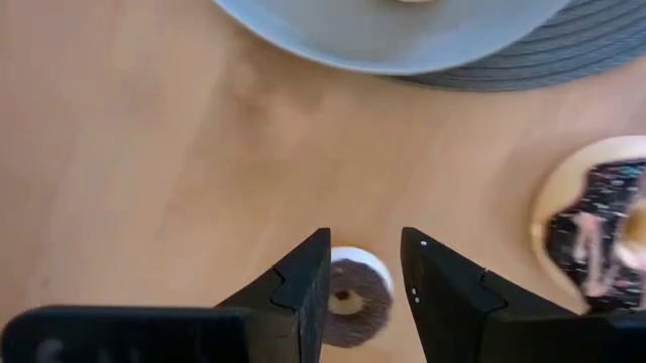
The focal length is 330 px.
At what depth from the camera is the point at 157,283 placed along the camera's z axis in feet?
0.53

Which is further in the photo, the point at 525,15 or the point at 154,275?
the point at 154,275

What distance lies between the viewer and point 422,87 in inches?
5.93

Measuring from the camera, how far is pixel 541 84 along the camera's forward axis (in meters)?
0.15

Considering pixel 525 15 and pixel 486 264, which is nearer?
pixel 525 15

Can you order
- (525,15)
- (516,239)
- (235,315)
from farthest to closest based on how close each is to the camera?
(516,239), (525,15), (235,315)

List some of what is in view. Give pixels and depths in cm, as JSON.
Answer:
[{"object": "dark brown mini donut", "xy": [351, 298], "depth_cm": 16.9}, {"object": "tan donut", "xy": [598, 224], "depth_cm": 13.8}, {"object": "plate", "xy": [405, 36], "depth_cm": 13.5}, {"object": "counter", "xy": [151, 182], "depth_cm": 15.1}, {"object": "dark grey ribbed mat", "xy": [565, 55], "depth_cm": 15.1}]

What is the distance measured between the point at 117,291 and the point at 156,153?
0.07 m

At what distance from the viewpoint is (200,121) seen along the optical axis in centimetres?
14.6

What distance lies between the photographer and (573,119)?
0.16m

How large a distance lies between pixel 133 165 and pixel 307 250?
0.11 meters

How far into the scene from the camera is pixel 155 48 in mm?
138

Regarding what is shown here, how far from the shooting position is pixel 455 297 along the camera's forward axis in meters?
0.07

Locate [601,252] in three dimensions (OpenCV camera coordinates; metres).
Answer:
(0.119, 0.029, 0.140)

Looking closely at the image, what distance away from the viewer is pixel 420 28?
135mm

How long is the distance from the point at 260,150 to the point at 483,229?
4.77 inches

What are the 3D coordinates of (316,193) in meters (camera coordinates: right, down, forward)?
(-0.005, 0.004, 0.158)

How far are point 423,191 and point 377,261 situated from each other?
43 millimetres
